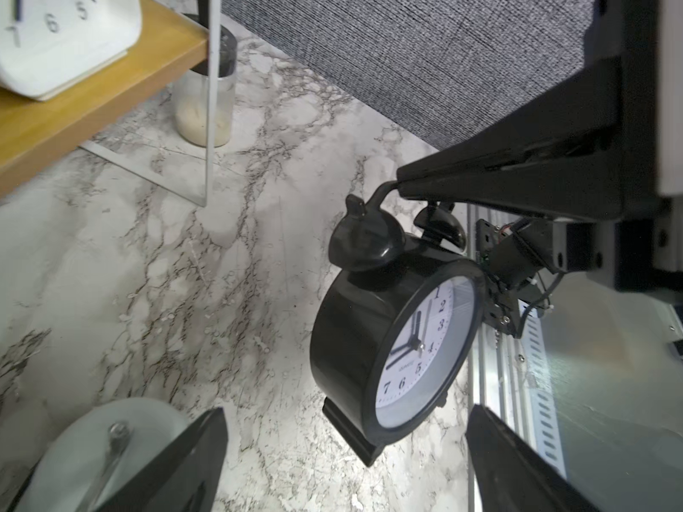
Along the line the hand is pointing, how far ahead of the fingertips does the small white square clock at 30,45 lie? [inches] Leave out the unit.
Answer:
2.7
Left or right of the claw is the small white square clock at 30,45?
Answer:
left
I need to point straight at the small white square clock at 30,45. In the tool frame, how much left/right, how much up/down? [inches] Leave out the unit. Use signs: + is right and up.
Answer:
(-4.6, 4.2)
